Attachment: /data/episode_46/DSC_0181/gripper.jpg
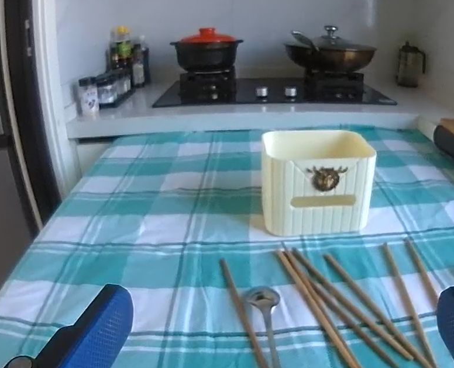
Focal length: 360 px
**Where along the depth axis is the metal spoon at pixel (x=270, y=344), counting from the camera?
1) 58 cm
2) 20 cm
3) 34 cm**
3

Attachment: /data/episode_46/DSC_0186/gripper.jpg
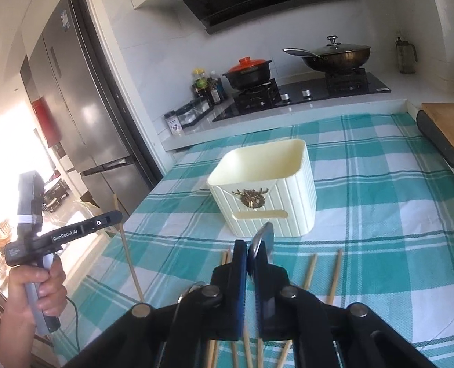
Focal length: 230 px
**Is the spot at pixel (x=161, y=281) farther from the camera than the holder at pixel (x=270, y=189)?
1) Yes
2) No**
1

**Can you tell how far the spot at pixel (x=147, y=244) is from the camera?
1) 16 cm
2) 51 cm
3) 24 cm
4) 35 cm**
2

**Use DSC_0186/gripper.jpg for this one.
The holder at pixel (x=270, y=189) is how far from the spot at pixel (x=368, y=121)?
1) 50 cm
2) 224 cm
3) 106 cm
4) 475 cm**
1

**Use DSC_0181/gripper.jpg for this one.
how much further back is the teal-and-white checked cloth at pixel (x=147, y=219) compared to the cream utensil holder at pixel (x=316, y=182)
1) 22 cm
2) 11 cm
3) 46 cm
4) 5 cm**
2

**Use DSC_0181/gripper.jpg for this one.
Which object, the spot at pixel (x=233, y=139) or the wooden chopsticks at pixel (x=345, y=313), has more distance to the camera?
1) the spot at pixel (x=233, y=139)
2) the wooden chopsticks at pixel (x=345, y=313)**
1

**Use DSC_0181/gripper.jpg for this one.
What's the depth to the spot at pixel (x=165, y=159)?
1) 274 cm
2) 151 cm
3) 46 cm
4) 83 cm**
4

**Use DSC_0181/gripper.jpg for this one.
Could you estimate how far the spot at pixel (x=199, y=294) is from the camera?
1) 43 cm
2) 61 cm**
1

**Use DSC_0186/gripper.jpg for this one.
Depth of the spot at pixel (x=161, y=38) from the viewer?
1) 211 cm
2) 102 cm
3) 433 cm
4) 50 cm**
2

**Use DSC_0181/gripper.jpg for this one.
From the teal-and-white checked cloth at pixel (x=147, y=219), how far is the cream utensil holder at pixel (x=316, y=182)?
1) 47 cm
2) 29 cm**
2

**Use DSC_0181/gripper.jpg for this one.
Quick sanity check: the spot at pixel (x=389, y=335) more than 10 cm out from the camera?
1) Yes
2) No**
1

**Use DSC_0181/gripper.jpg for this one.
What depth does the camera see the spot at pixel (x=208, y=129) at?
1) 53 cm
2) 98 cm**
2

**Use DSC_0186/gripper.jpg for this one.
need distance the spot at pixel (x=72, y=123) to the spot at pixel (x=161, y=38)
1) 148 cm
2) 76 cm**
2

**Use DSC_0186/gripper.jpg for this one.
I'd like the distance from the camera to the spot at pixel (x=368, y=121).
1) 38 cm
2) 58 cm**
2

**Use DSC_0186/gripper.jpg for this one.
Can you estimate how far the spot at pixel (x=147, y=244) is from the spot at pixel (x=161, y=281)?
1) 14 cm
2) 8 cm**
1

